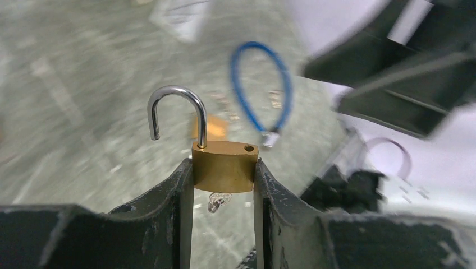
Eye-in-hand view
Question: Give me the fingertip distance to the padlock at (223, 159).
Answer: 0.8 inches.

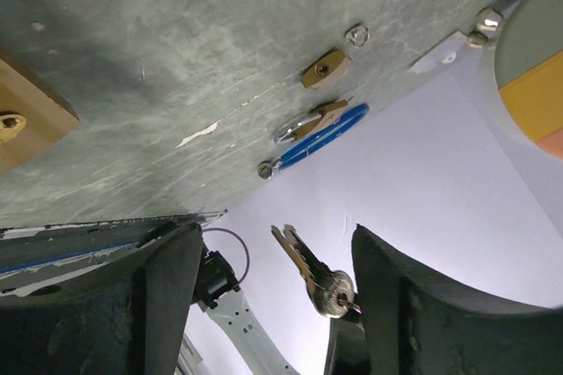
Question: Give me the fingertip distance to the small padlock at (328, 69).
Answer: 5.8 inches.

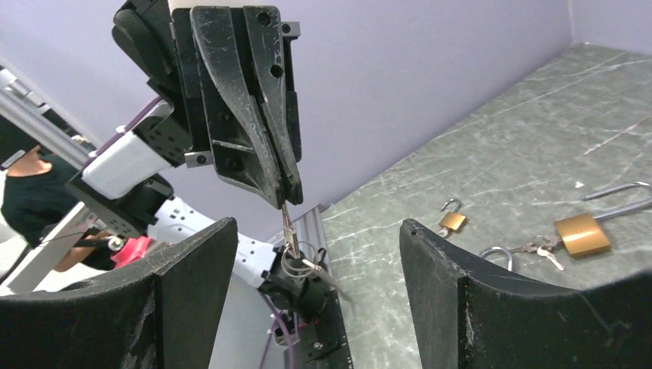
Question: Give me the fingertip distance to the brass padlock at (585, 240).
Answer: 17.1 inches.

